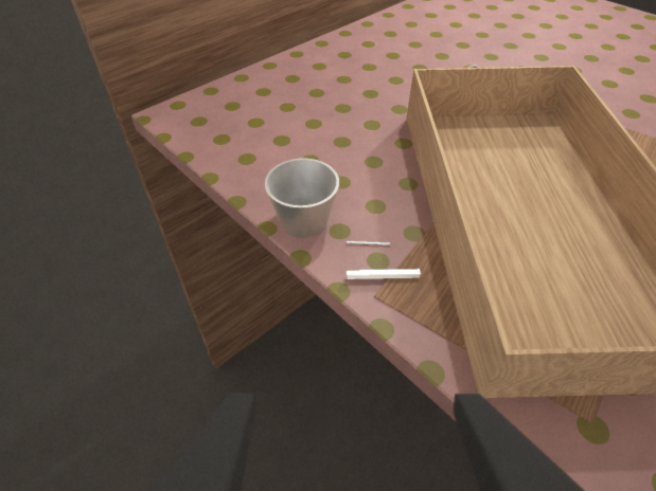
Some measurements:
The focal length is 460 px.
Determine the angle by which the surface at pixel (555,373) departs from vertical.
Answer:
0 degrees
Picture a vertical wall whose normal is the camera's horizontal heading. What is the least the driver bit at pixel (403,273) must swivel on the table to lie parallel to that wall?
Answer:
2 degrees
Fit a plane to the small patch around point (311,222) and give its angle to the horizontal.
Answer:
78 degrees
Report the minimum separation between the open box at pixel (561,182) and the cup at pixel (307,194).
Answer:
10.4 cm
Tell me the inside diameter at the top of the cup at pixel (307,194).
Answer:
7.1 cm
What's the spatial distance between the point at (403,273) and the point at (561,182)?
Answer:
24.4 cm
